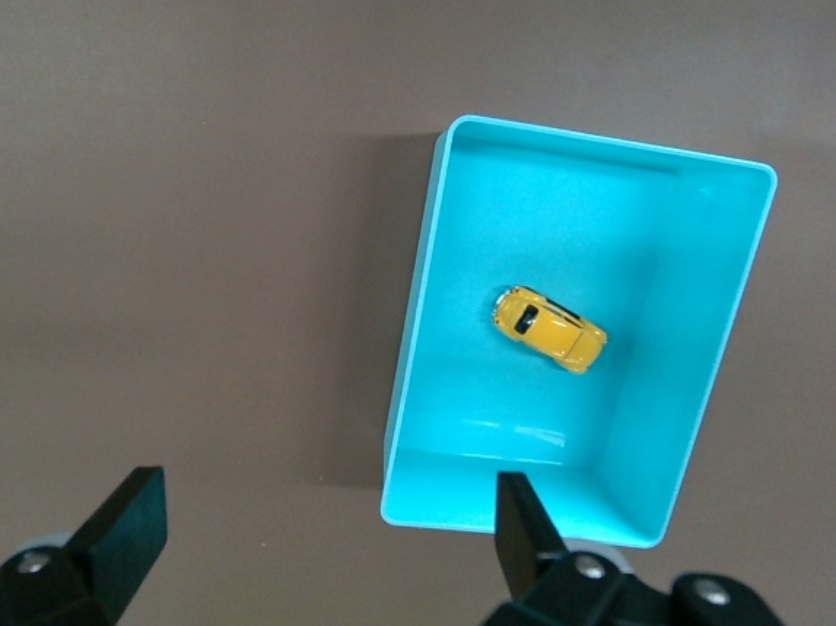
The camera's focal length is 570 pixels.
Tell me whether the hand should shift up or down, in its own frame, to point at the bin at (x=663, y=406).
down

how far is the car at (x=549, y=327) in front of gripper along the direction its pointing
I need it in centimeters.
31.9 cm

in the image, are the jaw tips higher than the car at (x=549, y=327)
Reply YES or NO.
NO

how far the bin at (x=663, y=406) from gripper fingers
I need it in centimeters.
40.0 cm

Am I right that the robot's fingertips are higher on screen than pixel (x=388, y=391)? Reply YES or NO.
NO

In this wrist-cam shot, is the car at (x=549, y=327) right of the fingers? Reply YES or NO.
YES

